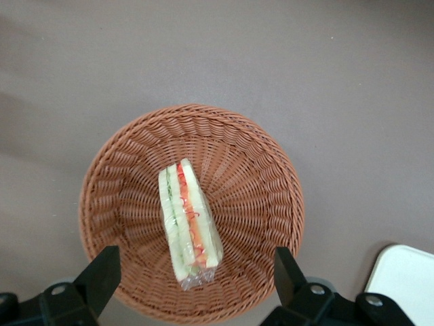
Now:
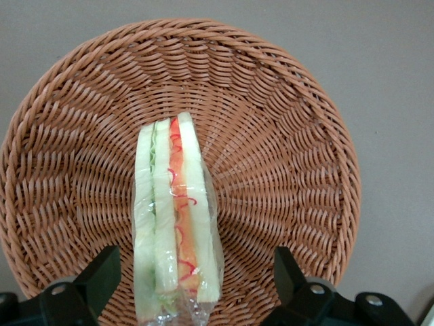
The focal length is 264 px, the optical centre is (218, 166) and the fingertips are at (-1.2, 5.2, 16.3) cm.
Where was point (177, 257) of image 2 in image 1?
[193, 246]
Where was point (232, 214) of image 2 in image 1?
[226, 217]
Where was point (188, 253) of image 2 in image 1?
[198, 243]
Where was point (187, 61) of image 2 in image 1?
[181, 126]
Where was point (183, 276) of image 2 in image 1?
[197, 255]
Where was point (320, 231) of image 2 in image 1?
[284, 219]
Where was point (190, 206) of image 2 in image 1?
[196, 217]
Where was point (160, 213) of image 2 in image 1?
[180, 224]
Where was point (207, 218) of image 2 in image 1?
[206, 222]
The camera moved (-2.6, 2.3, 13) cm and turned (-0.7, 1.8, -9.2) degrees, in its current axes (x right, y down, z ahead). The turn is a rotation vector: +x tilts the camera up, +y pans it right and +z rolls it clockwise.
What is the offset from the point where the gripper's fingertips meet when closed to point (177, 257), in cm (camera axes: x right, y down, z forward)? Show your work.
In image 1: (193, 246)
Lens distortion: small
Without the rotation = (193, 246) rotated by (0.7, -1.8, 9.2) degrees = (173, 237)
Disparity in y = 237 - 257 = -20 px
Pixels from centre = 237 - 166 = 71 px
Depth = (focal length * move down - pixels from centre * move ahead) / disparity = (264 * 2.3 - 71 * 13) / (-20) = (607.2 - 923) / (-20) = -315.8 / (-20) = 15.8 cm
Right of the camera = (x - centre x) * depth / focal length = (177 - 218) * 15.8 / 264 = -2.5 cm
Down from the camera = (y - centre y) * depth / focal length = (257 - 166) * 15.8 / 264 = 5.4 cm
Offset = (right, down, depth) - fingertips = (-2.5, 5.4, 15.8) - (-1.2, 5.2, 16.3) = (-1.3, 0.2, -0.5) cm
Between the fingers? yes
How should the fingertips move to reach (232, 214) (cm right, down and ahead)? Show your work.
In image 1: (226, 217)
Lens distortion: small
Without the rotation = (226, 217) rotated by (0.7, -1.8, 9.2) degrees = (210, 214)
Disparity in x = 210 - 232 = -22 px
Pixels from centre = 210 - 218 = -8 px
Depth = (focal length * move right - pixels from centre * move ahead) / disparity = (264 * (-2.6) - (-8) * 13) / (-22) = (-686.4 - (-104)) / (-22) = -582.4 / (-22) = 26.5 cm
Right of the camera = (x - centre x) * depth / focal length = (232 - 218) * 26.5 / 264 = 1.4 cm
Down from the camera = (y - centre y) * depth / focal length = (214 - 166) * 26.5 / 264 = 4.8 cm
Offset = (right, down, depth) - fingertips = (1.4, 4.8, 26.5) - (-1.2, 5.2, 16.3) = (2.6, -0.4, 10.2) cm
Between the fingers? no
